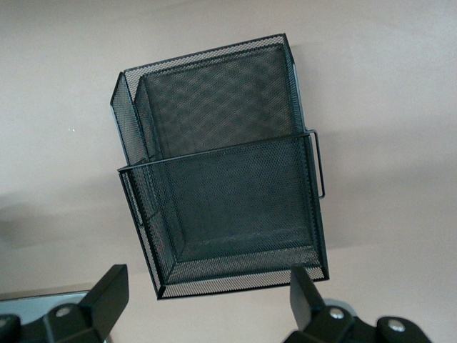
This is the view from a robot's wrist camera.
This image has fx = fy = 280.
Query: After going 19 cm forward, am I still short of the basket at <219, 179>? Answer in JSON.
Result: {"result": true}
